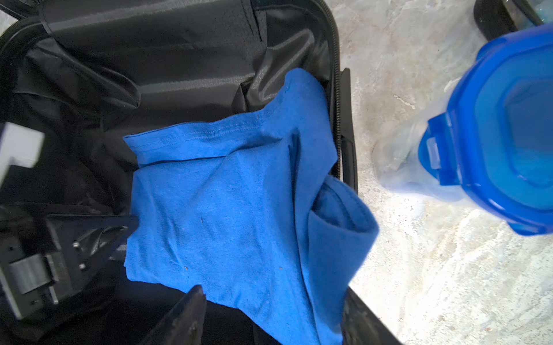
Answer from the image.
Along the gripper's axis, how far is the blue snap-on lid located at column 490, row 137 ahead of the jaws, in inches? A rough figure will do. 1 in
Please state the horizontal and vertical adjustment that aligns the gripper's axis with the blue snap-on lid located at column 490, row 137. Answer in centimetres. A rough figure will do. right 11 cm, then up 7 cm
